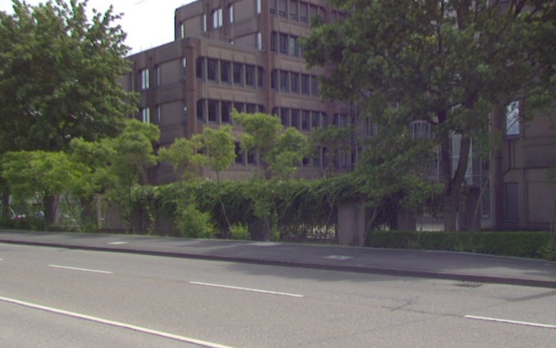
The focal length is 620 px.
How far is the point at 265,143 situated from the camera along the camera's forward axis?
21.2 metres

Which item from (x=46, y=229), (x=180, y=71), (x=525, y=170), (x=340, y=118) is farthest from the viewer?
(x=340, y=118)

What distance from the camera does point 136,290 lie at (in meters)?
11.5

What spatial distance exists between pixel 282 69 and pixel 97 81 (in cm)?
1647

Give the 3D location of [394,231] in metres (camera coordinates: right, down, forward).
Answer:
(4.24, 2.02, 22.23)

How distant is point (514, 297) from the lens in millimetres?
9642

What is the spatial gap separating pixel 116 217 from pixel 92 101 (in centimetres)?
910

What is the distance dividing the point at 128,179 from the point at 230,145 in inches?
267

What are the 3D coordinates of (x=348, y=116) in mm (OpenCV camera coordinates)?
(6518, -5128, 57011)

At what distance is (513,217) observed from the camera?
88.5 feet

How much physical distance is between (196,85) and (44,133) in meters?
12.0

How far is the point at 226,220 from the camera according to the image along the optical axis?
2327 cm

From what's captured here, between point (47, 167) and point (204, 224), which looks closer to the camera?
point (204, 224)

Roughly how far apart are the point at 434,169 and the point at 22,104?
102 feet

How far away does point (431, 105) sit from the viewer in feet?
56.2

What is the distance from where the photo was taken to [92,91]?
39.5 m

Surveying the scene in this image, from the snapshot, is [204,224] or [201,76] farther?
[201,76]

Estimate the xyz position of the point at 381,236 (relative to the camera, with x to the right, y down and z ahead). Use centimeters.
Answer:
(348, 202, 2057)

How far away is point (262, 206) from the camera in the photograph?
2155 centimetres

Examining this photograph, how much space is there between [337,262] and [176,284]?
13.5 ft

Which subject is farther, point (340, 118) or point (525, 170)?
point (340, 118)

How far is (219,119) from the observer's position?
47435 mm

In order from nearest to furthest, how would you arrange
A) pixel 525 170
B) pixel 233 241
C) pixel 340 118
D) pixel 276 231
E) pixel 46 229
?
pixel 276 231 → pixel 233 241 → pixel 525 170 → pixel 46 229 → pixel 340 118
